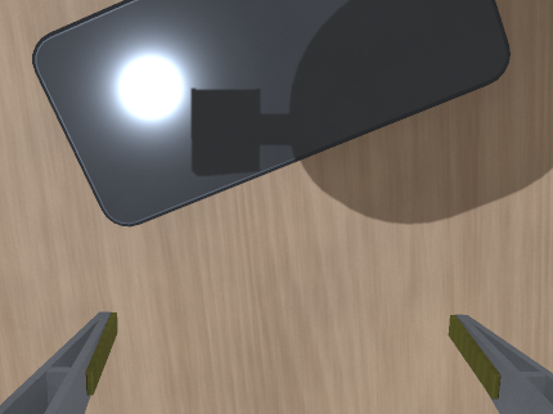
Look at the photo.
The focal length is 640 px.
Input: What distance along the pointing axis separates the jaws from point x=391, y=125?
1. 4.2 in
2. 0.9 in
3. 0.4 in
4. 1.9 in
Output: 1.
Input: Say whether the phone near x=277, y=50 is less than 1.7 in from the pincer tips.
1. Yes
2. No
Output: 2.
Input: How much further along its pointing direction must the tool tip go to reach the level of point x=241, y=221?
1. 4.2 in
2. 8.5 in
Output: 1.
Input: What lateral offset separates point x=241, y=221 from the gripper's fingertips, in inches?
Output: Left: 0.3 in.
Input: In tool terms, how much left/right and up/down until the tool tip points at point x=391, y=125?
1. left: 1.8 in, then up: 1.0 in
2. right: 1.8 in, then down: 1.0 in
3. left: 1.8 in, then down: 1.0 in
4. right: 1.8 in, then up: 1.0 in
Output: 4.
